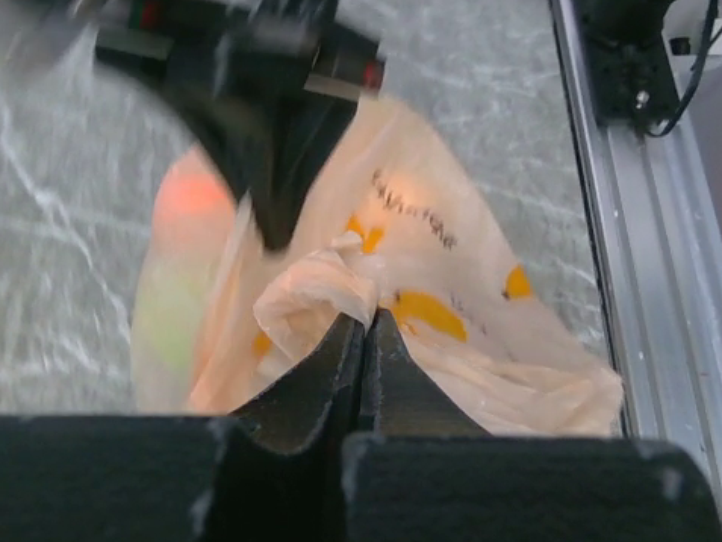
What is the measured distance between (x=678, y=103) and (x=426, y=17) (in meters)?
0.23

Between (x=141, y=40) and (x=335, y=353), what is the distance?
4.84 inches

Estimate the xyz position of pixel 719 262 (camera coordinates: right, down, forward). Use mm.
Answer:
(267, -6, 424)

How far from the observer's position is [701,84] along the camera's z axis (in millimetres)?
480

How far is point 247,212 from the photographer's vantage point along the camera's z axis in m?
0.25

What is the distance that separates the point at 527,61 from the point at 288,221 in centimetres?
34.1

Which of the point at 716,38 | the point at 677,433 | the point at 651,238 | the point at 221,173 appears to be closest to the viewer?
the point at 221,173

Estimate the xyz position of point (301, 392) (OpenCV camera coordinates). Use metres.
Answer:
(-0.009, 0.018, 0.091)

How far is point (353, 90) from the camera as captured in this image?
23.2 centimetres

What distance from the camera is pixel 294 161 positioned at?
0.25 meters

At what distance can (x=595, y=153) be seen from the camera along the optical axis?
465 millimetres

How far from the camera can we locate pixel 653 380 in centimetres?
39.9

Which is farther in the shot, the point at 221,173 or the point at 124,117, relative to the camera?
the point at 124,117

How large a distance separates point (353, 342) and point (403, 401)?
3.1 centimetres

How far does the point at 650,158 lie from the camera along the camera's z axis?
0.46 meters

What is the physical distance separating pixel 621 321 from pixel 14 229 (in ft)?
1.55

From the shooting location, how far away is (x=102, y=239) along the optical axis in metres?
0.47

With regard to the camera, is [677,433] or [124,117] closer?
[677,433]

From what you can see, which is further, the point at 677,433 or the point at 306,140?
the point at 677,433

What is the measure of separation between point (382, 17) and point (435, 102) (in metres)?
0.11

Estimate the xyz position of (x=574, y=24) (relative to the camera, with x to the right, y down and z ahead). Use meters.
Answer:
(0.189, -0.218, 0.506)

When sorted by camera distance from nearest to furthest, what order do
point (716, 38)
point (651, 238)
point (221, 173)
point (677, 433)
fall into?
point (221, 173) < point (677, 433) < point (651, 238) < point (716, 38)

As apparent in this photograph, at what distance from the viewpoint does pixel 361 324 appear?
130mm
